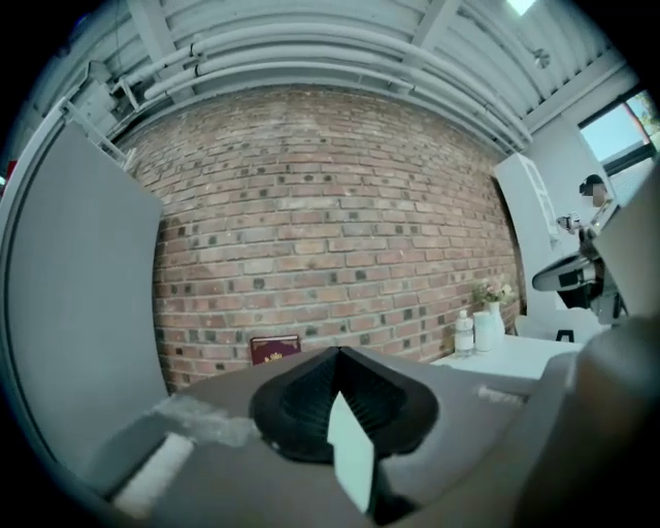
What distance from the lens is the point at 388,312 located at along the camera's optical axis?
0.557 meters

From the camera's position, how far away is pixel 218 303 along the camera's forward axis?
46.8cm

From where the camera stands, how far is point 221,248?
497mm

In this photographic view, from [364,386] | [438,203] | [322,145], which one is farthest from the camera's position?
[438,203]

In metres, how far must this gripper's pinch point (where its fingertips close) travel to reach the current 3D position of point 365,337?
0.477

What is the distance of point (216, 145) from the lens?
1.783ft

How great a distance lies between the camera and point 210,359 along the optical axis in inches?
16.86

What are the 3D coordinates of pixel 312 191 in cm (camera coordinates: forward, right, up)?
(57.9, -8.4, 30.5)

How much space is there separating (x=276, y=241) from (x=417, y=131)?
1128 millimetres

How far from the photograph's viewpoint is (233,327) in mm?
465

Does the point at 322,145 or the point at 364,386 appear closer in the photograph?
the point at 364,386

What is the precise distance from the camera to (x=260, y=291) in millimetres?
500

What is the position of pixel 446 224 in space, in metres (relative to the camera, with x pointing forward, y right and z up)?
(0.667, 0.559, 0.218)

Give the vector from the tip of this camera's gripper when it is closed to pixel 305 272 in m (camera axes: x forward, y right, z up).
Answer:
(0.423, -0.106, 0.036)

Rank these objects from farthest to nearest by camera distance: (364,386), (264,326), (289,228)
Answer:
1. (289,228)
2. (264,326)
3. (364,386)

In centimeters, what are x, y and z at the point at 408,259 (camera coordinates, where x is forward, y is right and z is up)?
(60.3, 30.6, 3.4)

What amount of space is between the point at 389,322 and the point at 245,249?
23.25 inches

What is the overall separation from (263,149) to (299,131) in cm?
20.5

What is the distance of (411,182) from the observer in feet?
2.193

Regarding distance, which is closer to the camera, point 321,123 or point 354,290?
point 354,290

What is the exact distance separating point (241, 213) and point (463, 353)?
104.2 cm

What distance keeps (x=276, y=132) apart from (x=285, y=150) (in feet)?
0.480

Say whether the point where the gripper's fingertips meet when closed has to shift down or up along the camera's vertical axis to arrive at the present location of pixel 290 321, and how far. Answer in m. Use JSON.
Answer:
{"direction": "down", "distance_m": 0.128}

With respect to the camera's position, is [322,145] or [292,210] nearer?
[292,210]

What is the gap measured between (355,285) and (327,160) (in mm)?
554

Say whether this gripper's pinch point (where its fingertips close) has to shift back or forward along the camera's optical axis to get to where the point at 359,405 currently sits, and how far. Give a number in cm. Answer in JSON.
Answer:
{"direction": "back", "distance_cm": 2.9}

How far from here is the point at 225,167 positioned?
53.8 cm
